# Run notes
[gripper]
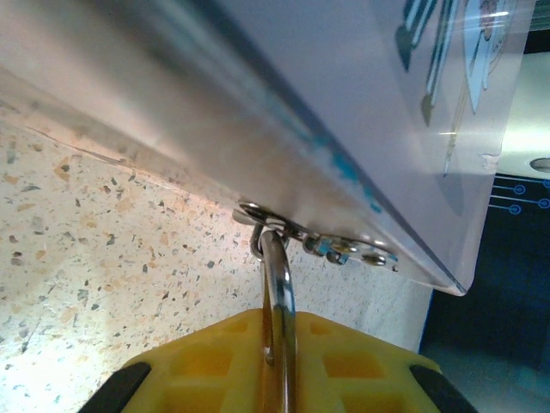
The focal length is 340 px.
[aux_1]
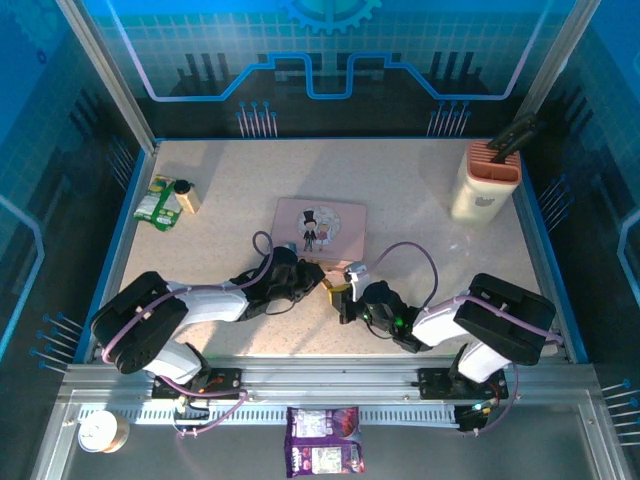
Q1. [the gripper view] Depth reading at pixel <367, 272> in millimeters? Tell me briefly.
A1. The estimated depth of pixel <367, 272> from the camera is 295 mm.

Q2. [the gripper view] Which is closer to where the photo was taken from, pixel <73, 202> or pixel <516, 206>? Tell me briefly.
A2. Between pixel <73, 202> and pixel <516, 206>, the one closer to the camera is pixel <73, 202>.

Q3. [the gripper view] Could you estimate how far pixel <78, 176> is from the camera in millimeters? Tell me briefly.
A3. The camera is separated from pixel <78, 176> by 92 mm.

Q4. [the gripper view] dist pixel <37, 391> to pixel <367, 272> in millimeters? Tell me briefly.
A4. Taking depth into account, pixel <37, 391> and pixel <367, 272> are 250 mm apart.

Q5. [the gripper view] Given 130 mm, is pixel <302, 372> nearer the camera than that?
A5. Yep

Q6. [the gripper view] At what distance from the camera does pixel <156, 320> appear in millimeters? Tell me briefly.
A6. The depth of pixel <156, 320> is 123 mm.

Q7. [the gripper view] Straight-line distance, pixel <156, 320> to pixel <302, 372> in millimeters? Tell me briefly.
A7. A string stretched from pixel <156, 320> to pixel <302, 372> would measure 79 mm.

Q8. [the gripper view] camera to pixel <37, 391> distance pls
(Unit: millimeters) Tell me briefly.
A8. Seen from the camera, pixel <37, 391> lies at a depth of 94 mm.

